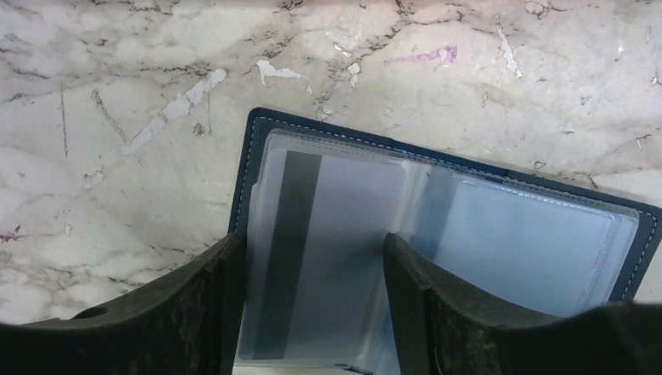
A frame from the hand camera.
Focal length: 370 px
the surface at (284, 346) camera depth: 6.3 inches.
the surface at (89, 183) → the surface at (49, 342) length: 5.8 inches.
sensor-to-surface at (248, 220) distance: 6.2 inches.
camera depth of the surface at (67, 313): 7.3 inches.
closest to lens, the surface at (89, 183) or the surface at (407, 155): The surface at (407, 155).
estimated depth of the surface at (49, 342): 1.7 inches.
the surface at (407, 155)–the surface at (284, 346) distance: 3.8 inches.
